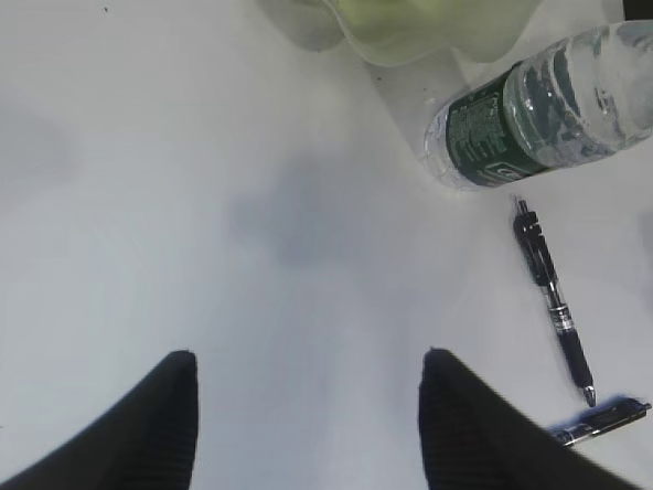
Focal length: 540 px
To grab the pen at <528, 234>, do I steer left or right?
right
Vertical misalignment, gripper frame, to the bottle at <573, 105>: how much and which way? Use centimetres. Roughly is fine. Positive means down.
-4
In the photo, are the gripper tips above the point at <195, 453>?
yes
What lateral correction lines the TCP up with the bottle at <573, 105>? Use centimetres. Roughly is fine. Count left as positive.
-12
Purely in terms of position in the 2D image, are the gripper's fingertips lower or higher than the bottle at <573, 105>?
lower
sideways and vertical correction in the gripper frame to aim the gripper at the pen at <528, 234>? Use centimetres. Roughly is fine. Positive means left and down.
[-15, 5]
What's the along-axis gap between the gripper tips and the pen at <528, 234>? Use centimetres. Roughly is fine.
24
